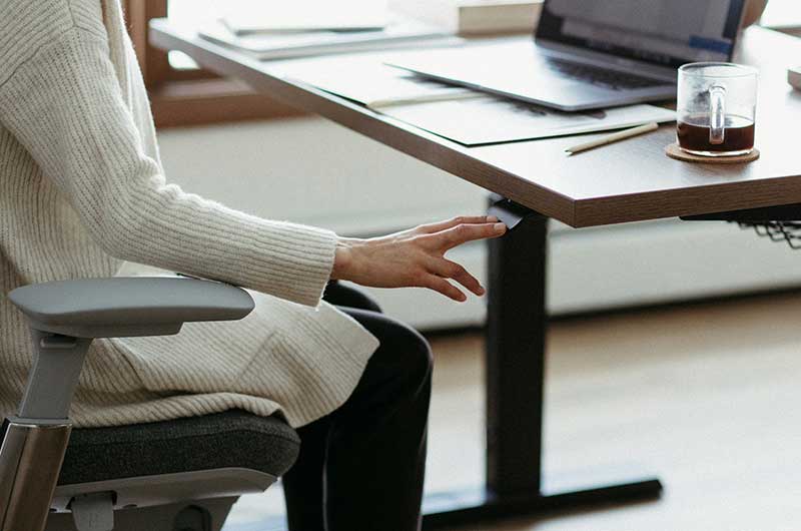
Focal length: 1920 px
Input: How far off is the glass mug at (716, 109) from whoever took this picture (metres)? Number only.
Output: 2.1
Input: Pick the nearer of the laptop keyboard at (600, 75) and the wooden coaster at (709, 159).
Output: wooden coaster
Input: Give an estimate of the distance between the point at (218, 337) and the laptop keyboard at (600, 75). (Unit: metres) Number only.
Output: 0.7
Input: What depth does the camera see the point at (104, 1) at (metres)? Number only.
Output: 2.1
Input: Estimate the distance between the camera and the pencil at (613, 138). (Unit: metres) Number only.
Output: 2.2
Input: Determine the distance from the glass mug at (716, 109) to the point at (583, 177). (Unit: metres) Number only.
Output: 0.2
